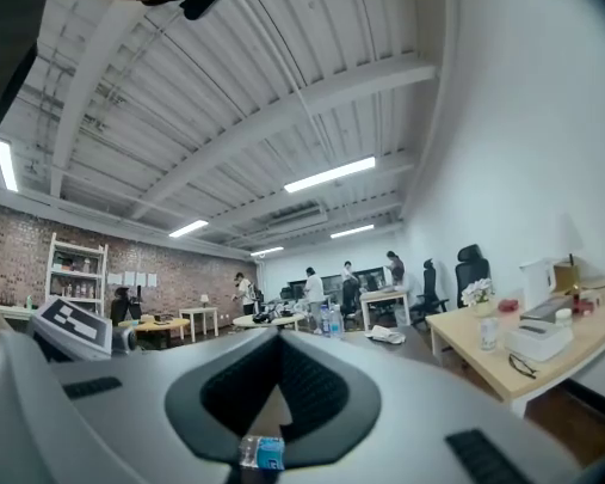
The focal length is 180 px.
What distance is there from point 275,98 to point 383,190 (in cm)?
353.9

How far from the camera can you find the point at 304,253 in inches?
219.19

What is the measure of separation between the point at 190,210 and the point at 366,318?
14.363 ft

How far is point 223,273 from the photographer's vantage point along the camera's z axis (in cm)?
567.5

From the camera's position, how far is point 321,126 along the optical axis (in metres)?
2.159

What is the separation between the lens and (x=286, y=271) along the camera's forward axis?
5.592 m

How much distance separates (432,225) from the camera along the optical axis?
9.940 feet

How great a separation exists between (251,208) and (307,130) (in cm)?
211.6

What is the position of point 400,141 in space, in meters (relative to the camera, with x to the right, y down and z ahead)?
(1.668, -1.646, 2.631)

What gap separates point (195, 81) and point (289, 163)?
70.27 inches

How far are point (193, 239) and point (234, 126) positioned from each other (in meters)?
3.768

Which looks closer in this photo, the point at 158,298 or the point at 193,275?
the point at 158,298

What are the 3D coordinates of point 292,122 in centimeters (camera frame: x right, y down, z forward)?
(-7.6, -126.4, 169.4)

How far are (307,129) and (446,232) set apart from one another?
2.624 m

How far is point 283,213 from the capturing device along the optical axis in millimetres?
4537

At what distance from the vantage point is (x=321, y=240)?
5.427 metres

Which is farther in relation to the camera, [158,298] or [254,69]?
[158,298]

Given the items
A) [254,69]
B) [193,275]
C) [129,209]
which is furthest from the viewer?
[193,275]

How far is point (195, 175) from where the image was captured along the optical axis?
2.125m

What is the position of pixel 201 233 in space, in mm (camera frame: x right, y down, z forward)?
(-2690, -216, 4328)

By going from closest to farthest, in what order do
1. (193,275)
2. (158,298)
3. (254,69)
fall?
(254,69) < (158,298) < (193,275)

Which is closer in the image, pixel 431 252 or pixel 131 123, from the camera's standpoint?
pixel 131 123

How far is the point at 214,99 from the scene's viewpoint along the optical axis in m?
1.475
